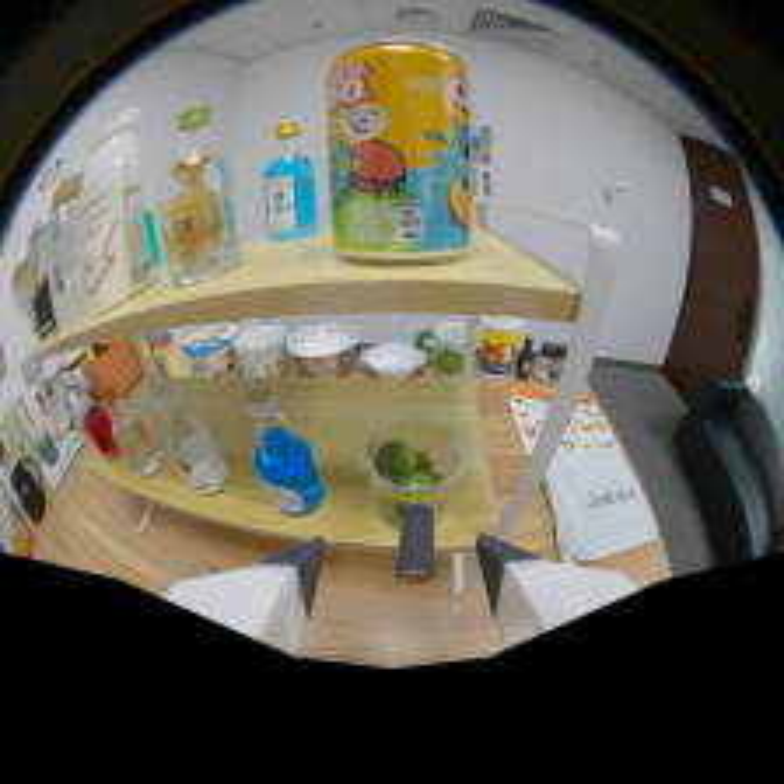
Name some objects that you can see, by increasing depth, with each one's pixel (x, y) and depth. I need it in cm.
- clear glass bottle: [197, 232]; 9.7 cm
- green lime: [418, 481]; 16.4 cm
- blue glass bottle: [292, 208]; 17.3 cm
- green lime: [393, 460]; 17.6 cm
- clear glass bottle: [285, 467]; 17.6 cm
- clear glass bottle: [194, 453]; 18.8 cm
- wooden two-tier shelf: [337, 418]; 29.4 cm
- white mug: [260, 351]; 56.0 cm
- clear glass bottle: [526, 358]; 58.7 cm
- white bowl: [320, 348]; 61.8 cm
- white bowl: [393, 362]; 62.3 cm

